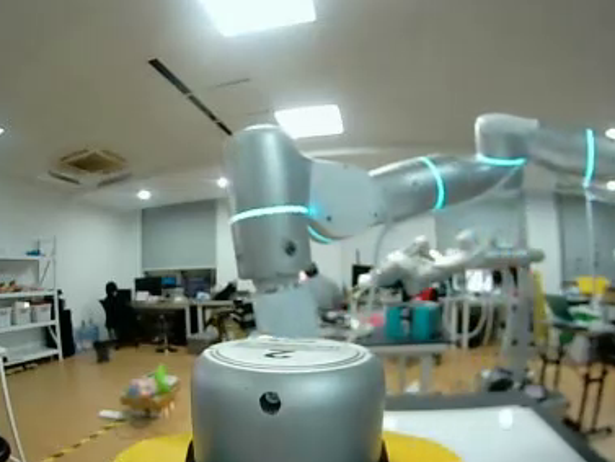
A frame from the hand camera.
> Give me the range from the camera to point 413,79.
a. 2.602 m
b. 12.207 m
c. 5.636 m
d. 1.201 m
a. 2.602 m
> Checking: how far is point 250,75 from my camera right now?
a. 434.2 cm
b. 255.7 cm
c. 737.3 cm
b. 255.7 cm
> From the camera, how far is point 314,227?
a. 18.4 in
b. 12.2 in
a. 18.4 in
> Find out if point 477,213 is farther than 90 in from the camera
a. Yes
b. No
a. Yes
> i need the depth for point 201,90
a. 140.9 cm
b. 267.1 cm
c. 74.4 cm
b. 267.1 cm
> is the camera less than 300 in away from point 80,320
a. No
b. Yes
b. Yes
